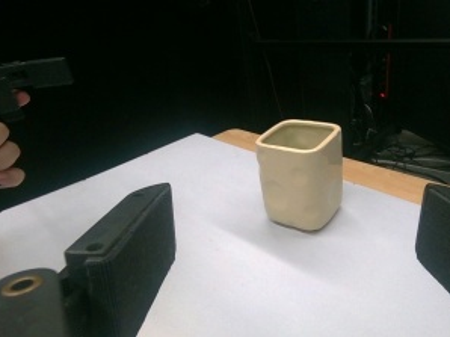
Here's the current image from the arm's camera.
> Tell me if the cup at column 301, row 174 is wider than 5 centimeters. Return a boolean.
true
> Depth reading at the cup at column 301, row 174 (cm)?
34.3 centimeters
